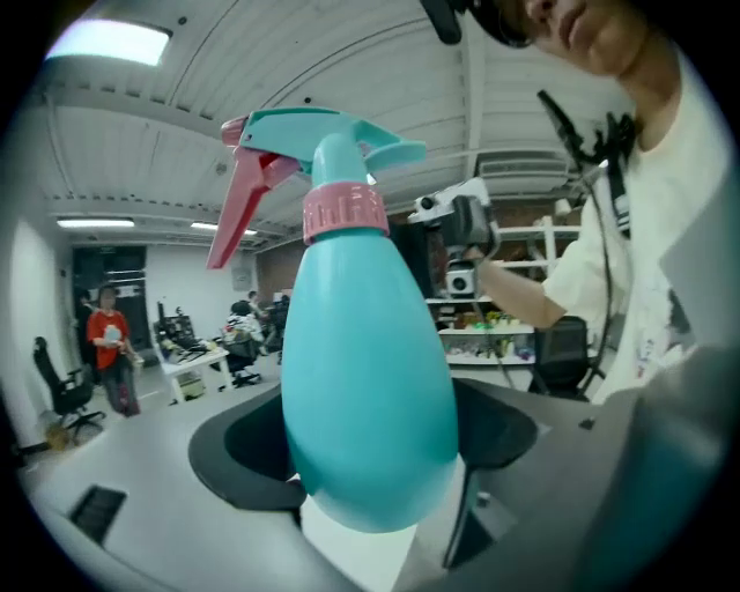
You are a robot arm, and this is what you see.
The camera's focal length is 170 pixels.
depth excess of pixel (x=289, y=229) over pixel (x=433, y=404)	4.26 m
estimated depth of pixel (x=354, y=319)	0.07 m
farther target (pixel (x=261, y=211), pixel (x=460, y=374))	pixel (x=261, y=211)
